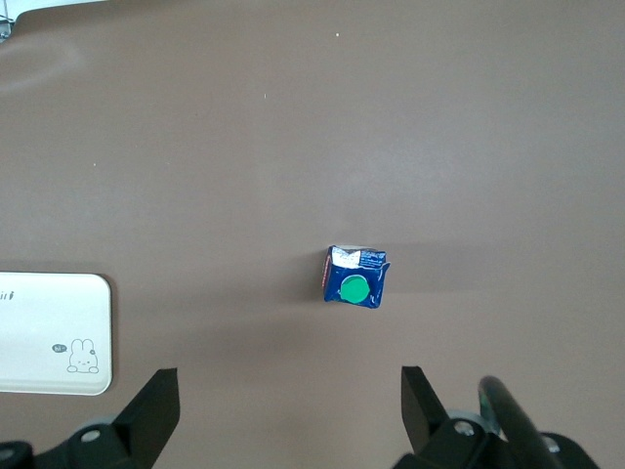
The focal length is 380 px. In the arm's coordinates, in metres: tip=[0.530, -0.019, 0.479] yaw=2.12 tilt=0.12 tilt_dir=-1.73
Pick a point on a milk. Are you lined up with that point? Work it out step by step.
Milk: at (353, 276)
Spot straight below the gripper: (333, 260)
Gap right in the picture: about 0.031 m
Gap up in the picture: about 0.005 m, after correcting for the viewing angle (in raw pixels, the point is below the landing spot)
Picture right, in the arm's axes = (cos(yaw), sin(yaw)) = (cos(2.12), sin(2.12)) = (-0.522, 0.853)
Picture up, in the arm's axes = (-sin(yaw), cos(yaw)) = (-0.853, -0.522)
Move = gap right * picture right + gap up * picture up = 0.031 * (-0.522, 0.853) + 0.005 * (-0.853, -0.522) = (-0.020, 0.024) m
Target = tip + move = (0.530, -0.019) + (-0.020, 0.024) = (0.510, 0.005) m
Length of the move = sqrt((-0.020)^2 + 0.024^2) = 0.031 m
Lined up (within 0.02 m)? 0.031 >= 0.02, so no
